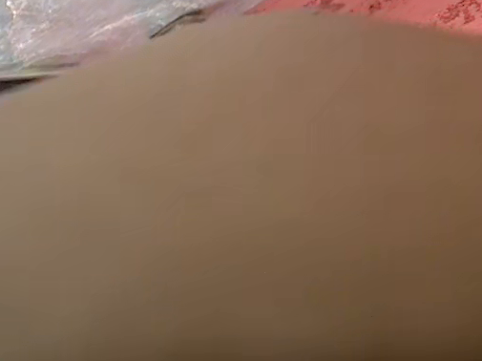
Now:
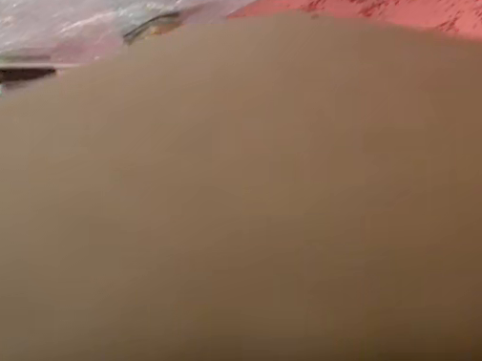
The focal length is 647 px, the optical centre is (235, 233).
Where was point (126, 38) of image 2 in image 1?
[152, 39]
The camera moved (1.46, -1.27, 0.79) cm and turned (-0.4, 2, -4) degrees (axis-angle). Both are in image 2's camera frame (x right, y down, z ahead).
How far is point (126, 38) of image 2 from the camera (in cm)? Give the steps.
Match in image 1: (152, 39)
Lens distortion: small, but non-square pixels can throw off triangulation
Estimated depth: about 62.9 cm
